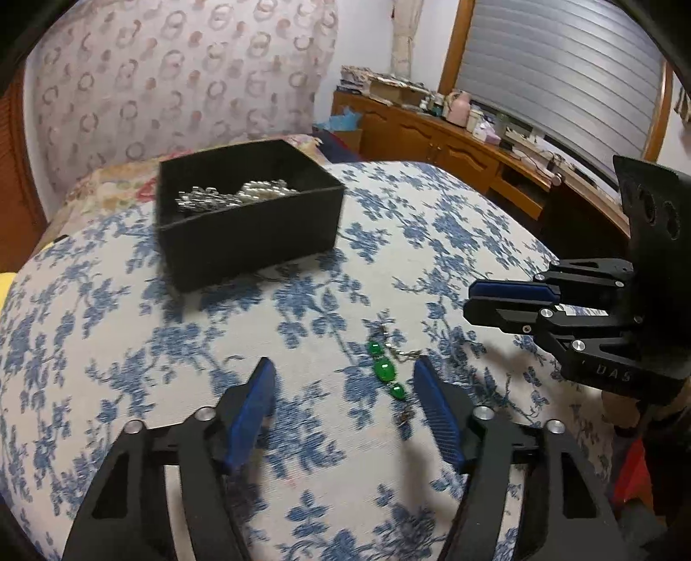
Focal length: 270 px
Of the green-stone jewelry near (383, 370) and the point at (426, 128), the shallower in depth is the green-stone jewelry near (383, 370).
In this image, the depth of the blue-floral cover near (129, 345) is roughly 12.6 cm.
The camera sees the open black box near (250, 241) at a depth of 16.3 cm.
